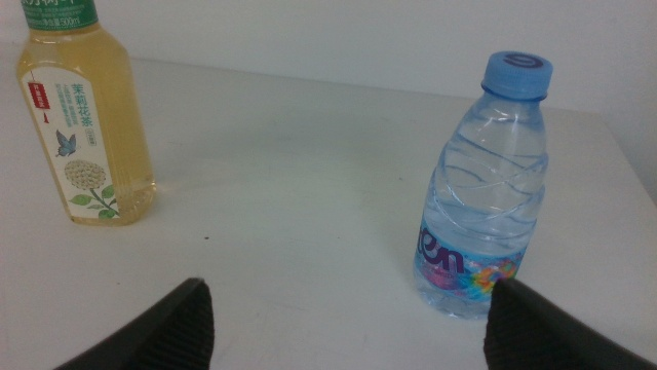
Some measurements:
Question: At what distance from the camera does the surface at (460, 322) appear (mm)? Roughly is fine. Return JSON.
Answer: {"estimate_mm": 300}

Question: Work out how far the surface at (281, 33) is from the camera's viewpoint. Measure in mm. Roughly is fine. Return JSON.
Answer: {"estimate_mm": 615}

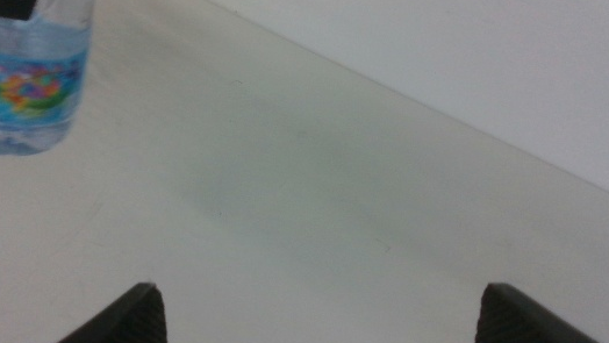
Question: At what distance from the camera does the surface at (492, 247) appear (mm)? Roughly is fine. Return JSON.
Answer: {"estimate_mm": 456}

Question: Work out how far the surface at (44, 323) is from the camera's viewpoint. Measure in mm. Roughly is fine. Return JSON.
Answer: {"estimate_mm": 369}

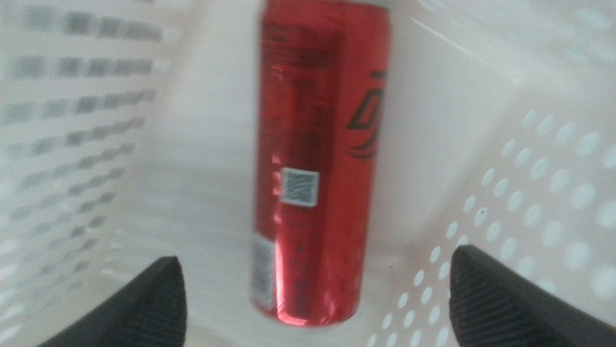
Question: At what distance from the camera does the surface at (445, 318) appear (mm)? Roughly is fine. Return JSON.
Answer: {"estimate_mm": 195}

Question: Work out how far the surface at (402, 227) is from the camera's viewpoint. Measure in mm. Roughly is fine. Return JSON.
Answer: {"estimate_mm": 238}

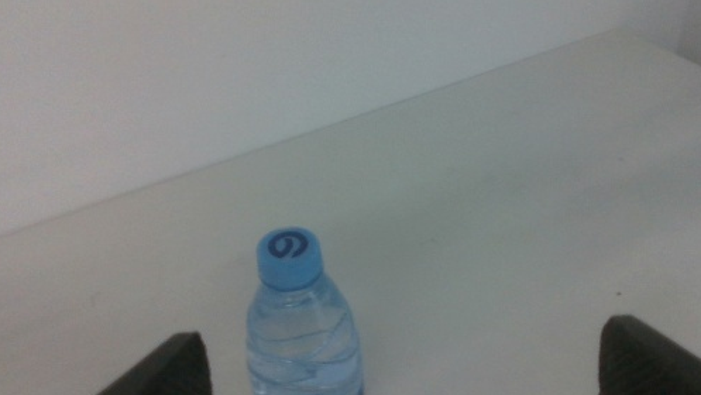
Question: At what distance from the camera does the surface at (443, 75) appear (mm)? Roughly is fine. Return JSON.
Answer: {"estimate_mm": 749}

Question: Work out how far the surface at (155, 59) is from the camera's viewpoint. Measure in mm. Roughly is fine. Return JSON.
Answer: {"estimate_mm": 577}

